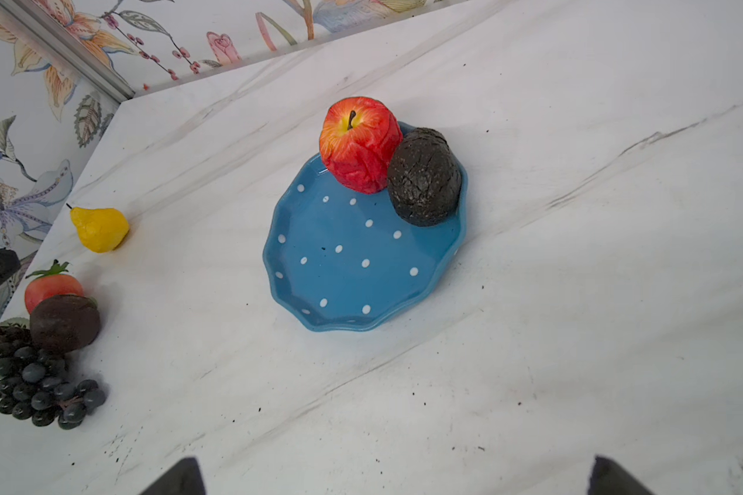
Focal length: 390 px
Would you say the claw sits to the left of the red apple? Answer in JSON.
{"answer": false}
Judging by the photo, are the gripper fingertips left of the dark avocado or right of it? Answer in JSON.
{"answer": "left"}
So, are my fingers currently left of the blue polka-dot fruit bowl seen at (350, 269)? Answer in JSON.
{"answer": false}
